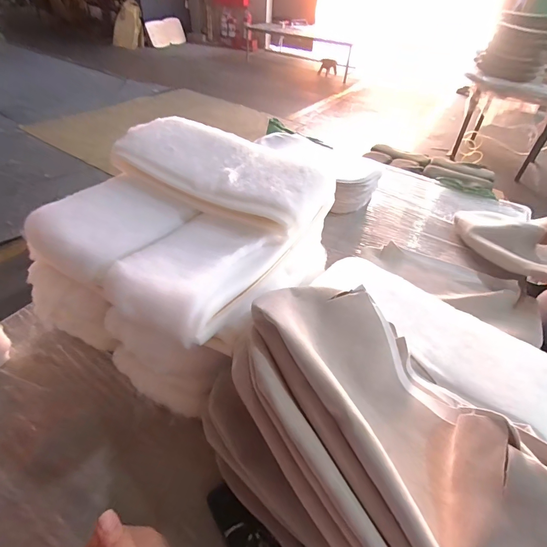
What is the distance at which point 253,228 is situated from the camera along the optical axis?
620 millimetres

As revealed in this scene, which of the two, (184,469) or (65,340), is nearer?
(184,469)

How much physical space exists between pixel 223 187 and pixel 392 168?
108.6cm

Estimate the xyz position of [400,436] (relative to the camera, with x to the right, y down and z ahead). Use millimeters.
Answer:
(171, 219, 455)

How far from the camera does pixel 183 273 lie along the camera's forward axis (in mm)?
484

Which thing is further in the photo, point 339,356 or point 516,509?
point 339,356

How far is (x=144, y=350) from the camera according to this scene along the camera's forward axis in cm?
53.8

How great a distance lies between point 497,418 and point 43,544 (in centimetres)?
63.6

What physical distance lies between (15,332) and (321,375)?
691 millimetres

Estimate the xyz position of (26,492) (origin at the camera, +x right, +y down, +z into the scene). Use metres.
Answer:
(-0.390, 0.346, 0.534)

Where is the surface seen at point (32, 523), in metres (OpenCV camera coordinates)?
(-0.360, 0.373, 0.503)

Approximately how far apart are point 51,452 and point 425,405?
2.027 feet

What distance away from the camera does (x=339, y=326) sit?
0.53m

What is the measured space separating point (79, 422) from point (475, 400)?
2.248 ft

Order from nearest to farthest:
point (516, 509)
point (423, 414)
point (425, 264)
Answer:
point (516, 509), point (423, 414), point (425, 264)

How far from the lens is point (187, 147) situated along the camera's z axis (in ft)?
2.37

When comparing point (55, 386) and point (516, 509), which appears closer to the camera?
point (516, 509)

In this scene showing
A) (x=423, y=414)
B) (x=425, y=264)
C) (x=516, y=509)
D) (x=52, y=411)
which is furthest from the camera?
(x=425, y=264)

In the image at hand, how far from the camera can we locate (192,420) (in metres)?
0.58

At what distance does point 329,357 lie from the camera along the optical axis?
505mm

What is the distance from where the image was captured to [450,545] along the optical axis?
34.7 centimetres

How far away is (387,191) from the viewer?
4.374 feet

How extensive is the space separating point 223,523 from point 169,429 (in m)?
0.17
